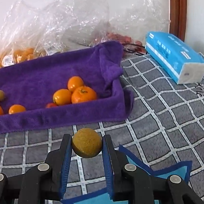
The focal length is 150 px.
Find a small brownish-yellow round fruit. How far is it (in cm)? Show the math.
Pixel: (86, 142)
Edges: (87, 127), (87, 158)
Size in the image = 158 − 127 = 31 px
Actual size ≈ 2.4 cm
Depth = focal length × actual size / size in the image = 150 × 2.4 / 31 = 11.6 cm
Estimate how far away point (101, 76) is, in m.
0.32
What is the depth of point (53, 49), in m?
0.40
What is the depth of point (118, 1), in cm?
44.0
